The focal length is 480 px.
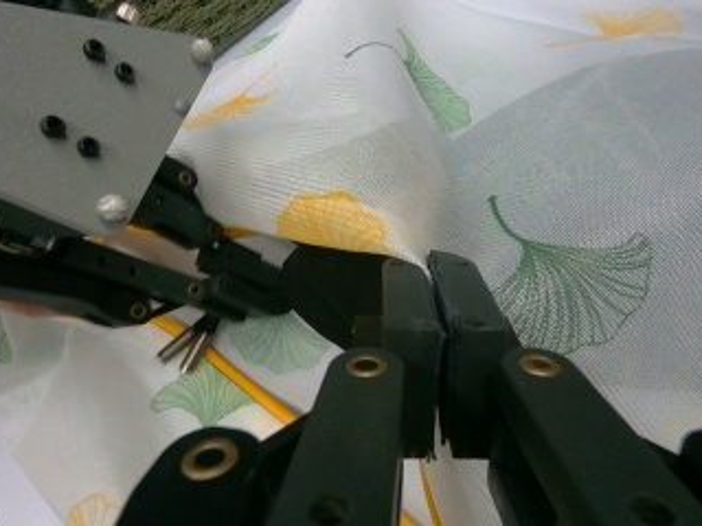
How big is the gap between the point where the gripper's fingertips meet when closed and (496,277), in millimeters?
121

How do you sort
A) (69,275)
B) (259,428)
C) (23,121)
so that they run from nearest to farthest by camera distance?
1. (23,121)
2. (69,275)
3. (259,428)

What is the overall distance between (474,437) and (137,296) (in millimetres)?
153

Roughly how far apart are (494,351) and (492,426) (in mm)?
13

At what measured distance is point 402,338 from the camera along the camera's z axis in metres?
0.082

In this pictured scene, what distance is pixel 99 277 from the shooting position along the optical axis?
0.176 m

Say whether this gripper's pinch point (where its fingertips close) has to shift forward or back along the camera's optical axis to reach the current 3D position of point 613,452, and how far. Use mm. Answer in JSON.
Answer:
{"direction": "back", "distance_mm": 57}

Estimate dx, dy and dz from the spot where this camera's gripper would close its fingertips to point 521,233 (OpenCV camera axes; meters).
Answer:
(0.067, -0.021, 0.117)

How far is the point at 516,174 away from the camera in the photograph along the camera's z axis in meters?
0.245

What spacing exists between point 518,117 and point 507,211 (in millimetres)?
64

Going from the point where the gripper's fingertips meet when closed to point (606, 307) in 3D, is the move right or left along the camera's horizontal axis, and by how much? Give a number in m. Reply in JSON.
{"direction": "right", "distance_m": 0.099}

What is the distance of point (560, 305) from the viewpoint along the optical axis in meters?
0.210

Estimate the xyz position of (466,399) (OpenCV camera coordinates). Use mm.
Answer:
(20, 24, 81)

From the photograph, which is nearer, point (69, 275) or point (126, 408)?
point (69, 275)

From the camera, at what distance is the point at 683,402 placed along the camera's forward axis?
0.608 feet

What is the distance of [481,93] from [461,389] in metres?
0.234

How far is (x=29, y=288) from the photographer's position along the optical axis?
0.509ft

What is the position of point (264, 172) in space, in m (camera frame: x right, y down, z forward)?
(-0.033, -0.035, 0.187)

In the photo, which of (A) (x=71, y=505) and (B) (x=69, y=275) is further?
(A) (x=71, y=505)

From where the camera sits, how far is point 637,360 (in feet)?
0.640

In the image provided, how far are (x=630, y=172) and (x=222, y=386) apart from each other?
226 millimetres

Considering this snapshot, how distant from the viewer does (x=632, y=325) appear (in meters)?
0.201

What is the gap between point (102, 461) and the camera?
212 millimetres

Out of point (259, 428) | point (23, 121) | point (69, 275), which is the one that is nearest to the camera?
point (23, 121)

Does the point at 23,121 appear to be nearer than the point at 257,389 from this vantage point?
Yes

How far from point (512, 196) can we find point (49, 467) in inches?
9.76

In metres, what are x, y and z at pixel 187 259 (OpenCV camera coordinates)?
(-0.070, -0.001, 0.210)
